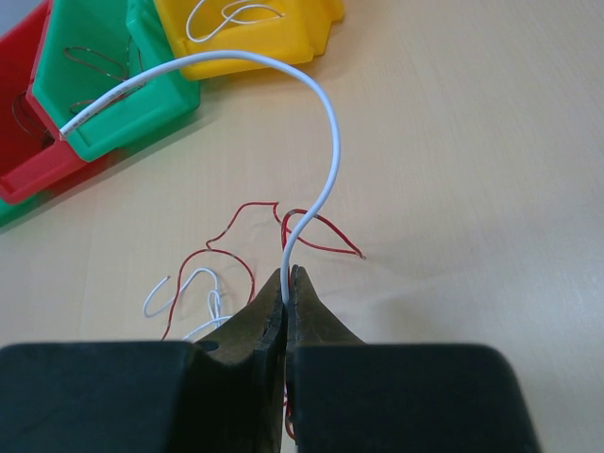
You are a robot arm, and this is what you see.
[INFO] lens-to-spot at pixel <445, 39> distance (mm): 226
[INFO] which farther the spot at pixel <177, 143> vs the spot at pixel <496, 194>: spot at pixel <177, 143>
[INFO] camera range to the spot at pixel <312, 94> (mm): 264
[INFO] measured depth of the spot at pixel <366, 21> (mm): 263
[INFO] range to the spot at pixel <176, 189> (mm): 301
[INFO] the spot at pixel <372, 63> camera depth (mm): 247
